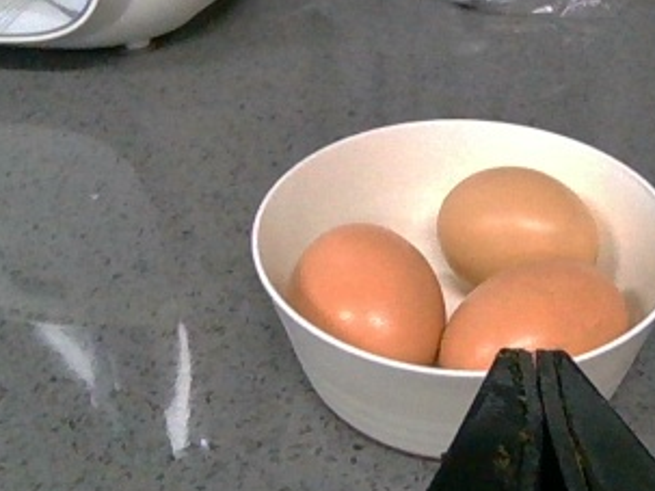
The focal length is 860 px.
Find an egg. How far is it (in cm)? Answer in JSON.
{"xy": [366, 288], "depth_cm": 22.9}
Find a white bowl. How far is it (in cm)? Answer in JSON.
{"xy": [390, 176], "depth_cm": 28.9}
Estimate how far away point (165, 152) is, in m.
0.370
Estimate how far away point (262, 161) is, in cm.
36.6
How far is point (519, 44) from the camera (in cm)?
48.5
